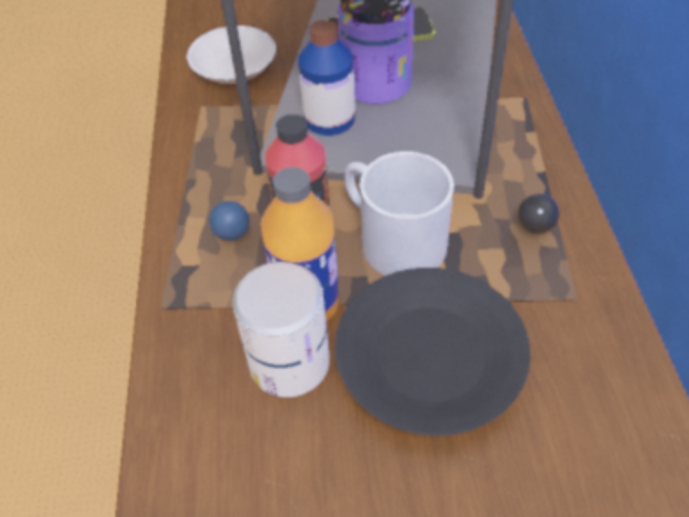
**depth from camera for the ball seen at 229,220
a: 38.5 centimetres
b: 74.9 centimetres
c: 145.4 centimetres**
b

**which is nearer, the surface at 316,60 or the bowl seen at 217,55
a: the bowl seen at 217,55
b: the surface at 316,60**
b

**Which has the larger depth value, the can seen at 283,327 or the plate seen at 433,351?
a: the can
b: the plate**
b

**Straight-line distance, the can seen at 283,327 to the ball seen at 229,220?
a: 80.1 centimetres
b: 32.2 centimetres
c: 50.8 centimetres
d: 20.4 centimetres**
d

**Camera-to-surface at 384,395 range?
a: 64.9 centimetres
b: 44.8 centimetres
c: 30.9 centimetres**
a

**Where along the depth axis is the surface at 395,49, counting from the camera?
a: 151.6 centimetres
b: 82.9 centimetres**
b

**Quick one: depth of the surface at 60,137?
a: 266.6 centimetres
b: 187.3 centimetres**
b

